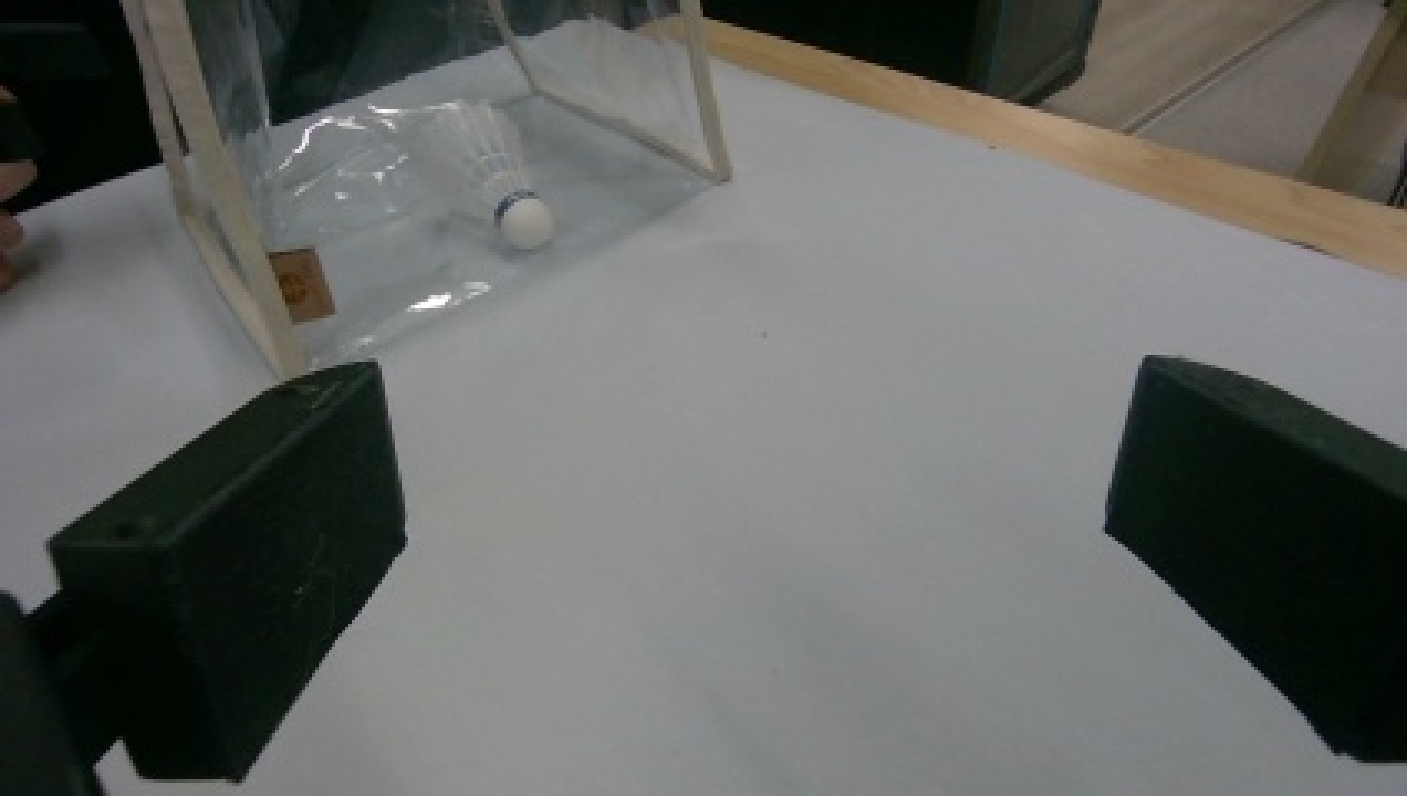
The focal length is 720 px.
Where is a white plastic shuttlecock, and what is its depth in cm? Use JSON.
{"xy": [462, 144], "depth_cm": 36.4}
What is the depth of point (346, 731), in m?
0.204
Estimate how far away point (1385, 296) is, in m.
0.294
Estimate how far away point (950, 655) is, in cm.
20.5
